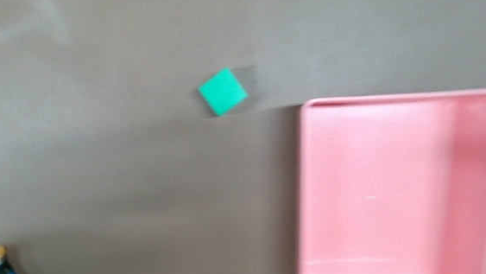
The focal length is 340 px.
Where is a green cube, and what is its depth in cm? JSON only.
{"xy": [224, 92], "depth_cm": 46.3}
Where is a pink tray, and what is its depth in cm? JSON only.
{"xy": [393, 218], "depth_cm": 52.8}
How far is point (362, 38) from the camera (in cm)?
47.2
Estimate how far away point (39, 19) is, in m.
0.512
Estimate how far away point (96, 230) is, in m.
0.589
